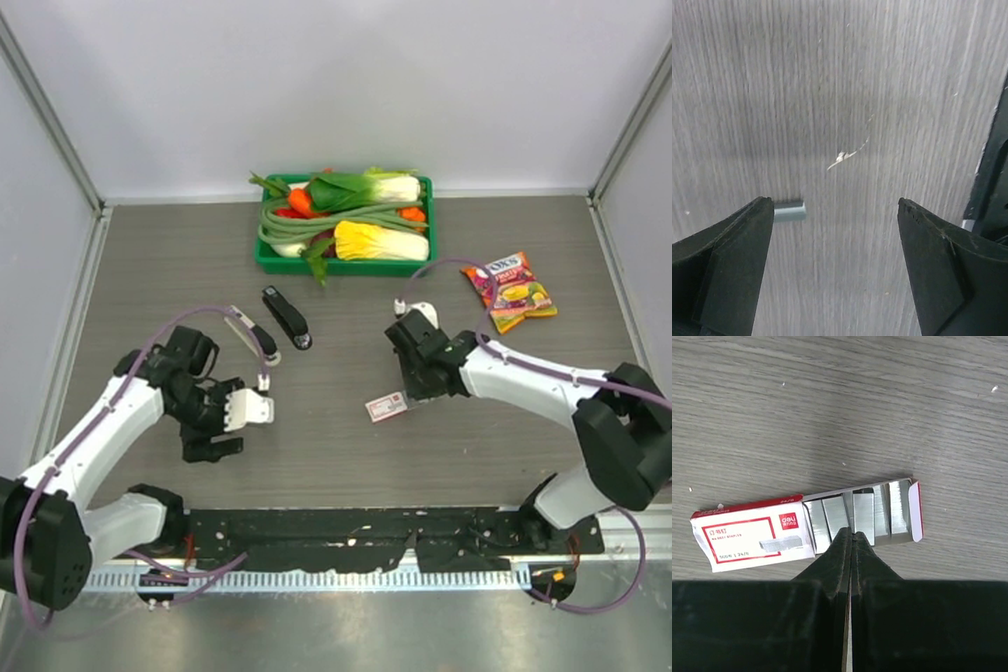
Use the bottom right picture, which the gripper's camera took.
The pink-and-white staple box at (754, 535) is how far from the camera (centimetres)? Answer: 16.8
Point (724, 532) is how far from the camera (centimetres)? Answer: 16.8
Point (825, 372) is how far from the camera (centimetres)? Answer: 14.3
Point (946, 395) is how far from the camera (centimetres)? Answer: 14.5
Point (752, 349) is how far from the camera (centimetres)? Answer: 14.0
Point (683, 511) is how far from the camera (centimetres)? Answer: 17.6
